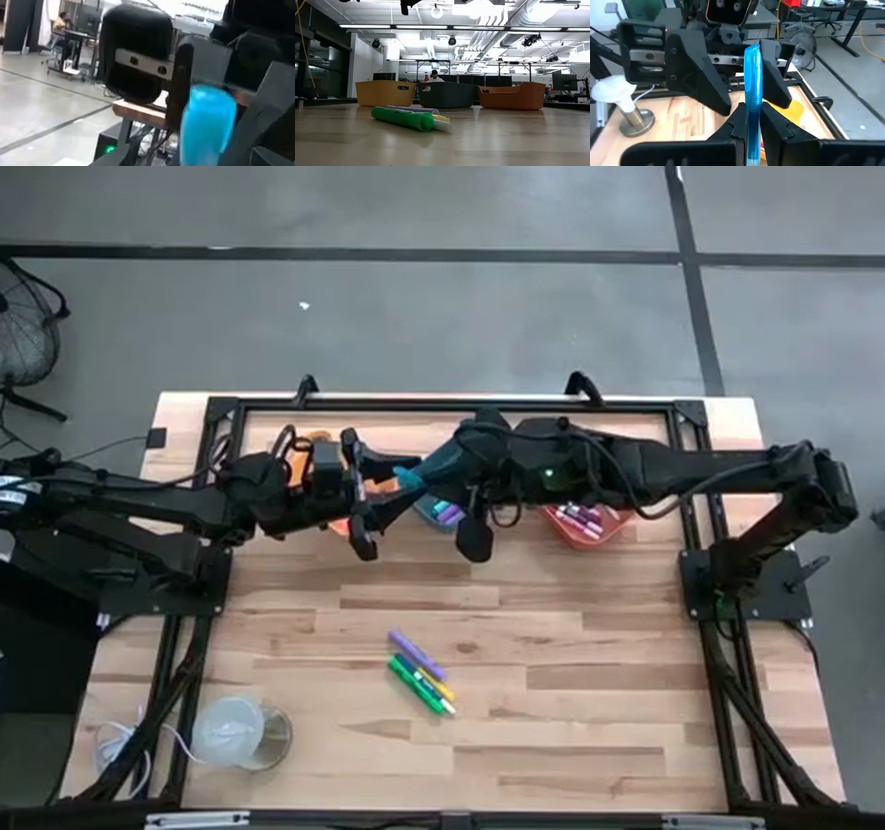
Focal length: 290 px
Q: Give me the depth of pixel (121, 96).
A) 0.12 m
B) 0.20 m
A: B
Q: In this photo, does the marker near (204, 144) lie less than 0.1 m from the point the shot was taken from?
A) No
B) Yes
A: B
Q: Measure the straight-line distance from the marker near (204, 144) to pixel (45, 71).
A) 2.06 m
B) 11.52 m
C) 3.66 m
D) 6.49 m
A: D
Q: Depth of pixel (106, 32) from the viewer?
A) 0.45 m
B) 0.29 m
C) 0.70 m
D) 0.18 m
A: D
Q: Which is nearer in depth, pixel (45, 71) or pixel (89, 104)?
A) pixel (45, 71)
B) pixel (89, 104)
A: B
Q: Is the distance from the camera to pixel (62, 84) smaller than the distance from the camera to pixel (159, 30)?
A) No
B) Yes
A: A
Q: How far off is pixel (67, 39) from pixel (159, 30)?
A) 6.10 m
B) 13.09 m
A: A
